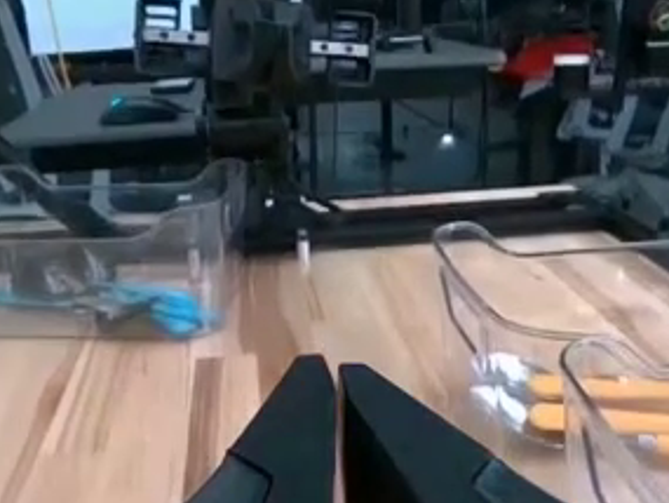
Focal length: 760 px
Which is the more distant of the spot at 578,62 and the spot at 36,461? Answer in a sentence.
In terms of distance to the camera, between the spot at 578,62 and the spot at 36,461 the larger belongs to the spot at 578,62.
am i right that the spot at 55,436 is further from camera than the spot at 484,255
no
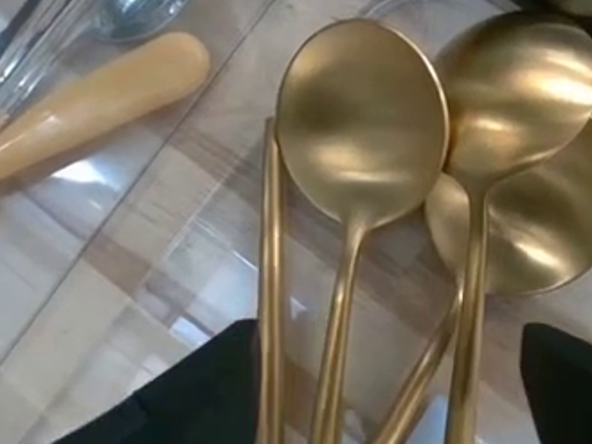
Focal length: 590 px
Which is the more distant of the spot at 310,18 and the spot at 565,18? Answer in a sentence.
In terms of distance to the camera, between the spot at 310,18 and the spot at 565,18 the larger belongs to the spot at 310,18.
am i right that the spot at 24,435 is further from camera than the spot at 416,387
yes
